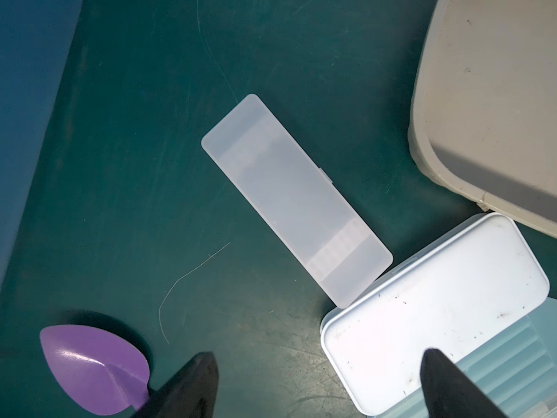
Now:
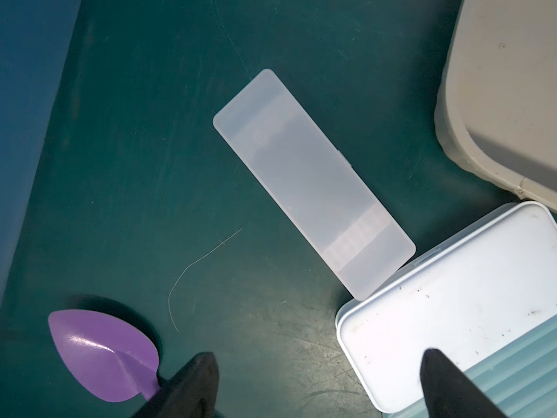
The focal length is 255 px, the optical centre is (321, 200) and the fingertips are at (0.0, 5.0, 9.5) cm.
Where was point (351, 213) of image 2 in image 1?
[332, 226]
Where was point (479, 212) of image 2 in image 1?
[452, 223]
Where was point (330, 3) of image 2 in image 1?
[310, 32]
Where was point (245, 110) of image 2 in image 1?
[232, 131]
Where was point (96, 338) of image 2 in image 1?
[87, 352]
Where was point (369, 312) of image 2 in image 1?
[350, 319]
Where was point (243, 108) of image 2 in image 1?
[230, 130]
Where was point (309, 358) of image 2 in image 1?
[296, 365]
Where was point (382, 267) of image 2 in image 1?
[362, 276]
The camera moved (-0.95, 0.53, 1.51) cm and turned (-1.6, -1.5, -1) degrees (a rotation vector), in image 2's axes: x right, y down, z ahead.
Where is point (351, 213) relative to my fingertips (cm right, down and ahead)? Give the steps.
Match in image 1: (332, 226)
Lens distortion: small
Corrected for the turn = (332, 226) rotated by (1.6, 1.5, 1) degrees = (338, 219)
Shift in x = 338 - 351 = -13 px
Pixels from centre = 338 - 321 = 17 px
Depth = (focal length * move right - pixels from centre * move ahead) / shift = (255 * (-0.95) - 17 * 1.51) / (-13) = (-242.25 - 25.67) / (-13) = -267.92 / (-13) = 20.6 cm
Right of the camera = (x - centre x) * depth / focal length = (351 - 321) * 20.6 / 255 = 2.4 cm
Down from the camera = (y - centre y) * depth / focal length = (213 - 200) * 20.6 / 255 = 1.1 cm
From the fingertips = (right, down, depth) - fingertips = (2.4, 1.1, 20.6) - (0.0, 5.0, 9.5) = (2.4, -3.9, 11.1) cm
If I closed now, would that point be between the fingertips? no
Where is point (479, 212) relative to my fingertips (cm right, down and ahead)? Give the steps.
Match in image 1: (452, 223)
Lens distortion: small
Corrected for the turn = (452, 223) rotated by (1.6, 1.5, 1) degrees = (460, 218)
Shift in x = 460 - 479 = -19 px
Pixels from centre = 460 - 321 = 139 px
Depth = (focal length * move right - pixels from centre * move ahead) / shift = (255 * (-0.95) - 139 * 1.51) / (-19) = (-242.25 - 209.89) / (-19) = -452.14 / (-19) = 23.8 cm
Right of the camera = (x - centre x) * depth / focal length = (479 - 321) * 23.8 / 255 = 14.7 cm
Down from the camera = (y - centre y) * depth / focal length = (212 - 200) * 23.8 / 255 = 1.1 cm
From the fingertips = (right, down, depth) - fingertips = (14.7, 1.1, 23.8) - (0.0, 5.0, 9.5) = (14.7, -3.9, 14.3) cm
If I closed now, would that point be between the fingertips? no
